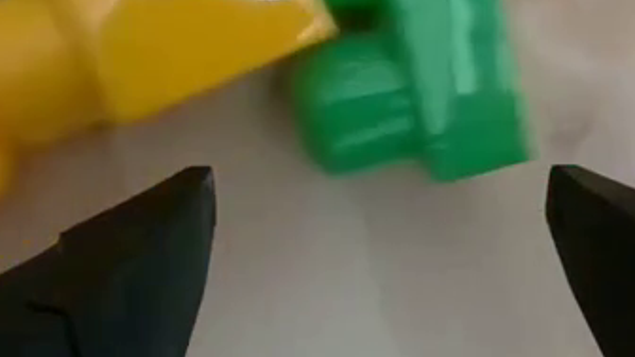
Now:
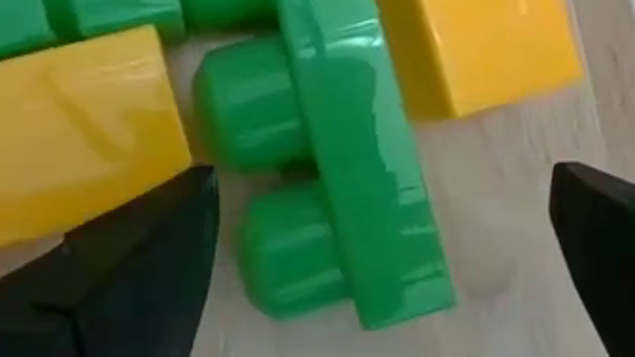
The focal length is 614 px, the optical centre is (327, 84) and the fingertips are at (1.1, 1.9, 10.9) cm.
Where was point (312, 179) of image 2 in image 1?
[382, 26]
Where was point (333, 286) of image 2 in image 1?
[400, 135]
